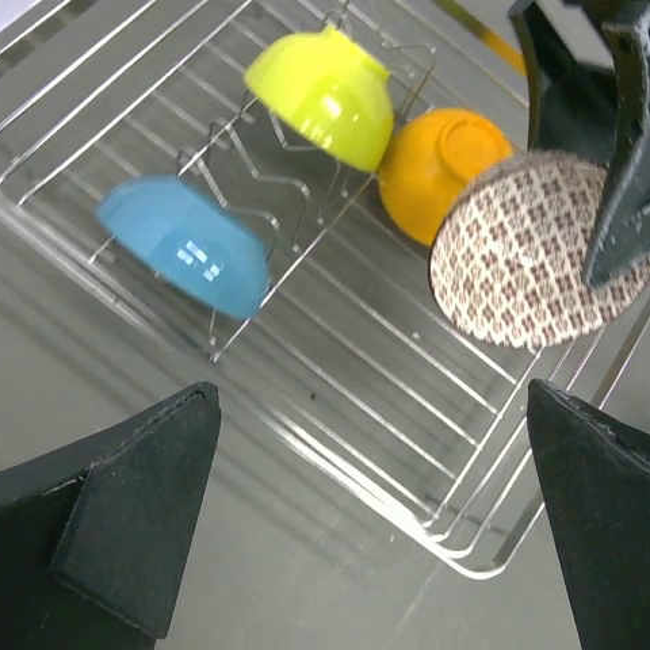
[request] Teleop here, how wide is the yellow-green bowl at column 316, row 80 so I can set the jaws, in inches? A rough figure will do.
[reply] about 3 in
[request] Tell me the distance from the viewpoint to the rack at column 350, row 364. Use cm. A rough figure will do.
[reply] about 41 cm
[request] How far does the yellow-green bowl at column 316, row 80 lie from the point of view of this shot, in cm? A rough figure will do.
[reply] about 33 cm
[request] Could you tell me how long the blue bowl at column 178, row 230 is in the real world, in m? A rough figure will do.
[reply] about 0.10 m
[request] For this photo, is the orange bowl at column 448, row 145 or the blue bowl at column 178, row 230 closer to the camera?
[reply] the blue bowl
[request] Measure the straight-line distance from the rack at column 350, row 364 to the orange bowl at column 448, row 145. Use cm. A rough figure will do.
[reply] about 18 cm
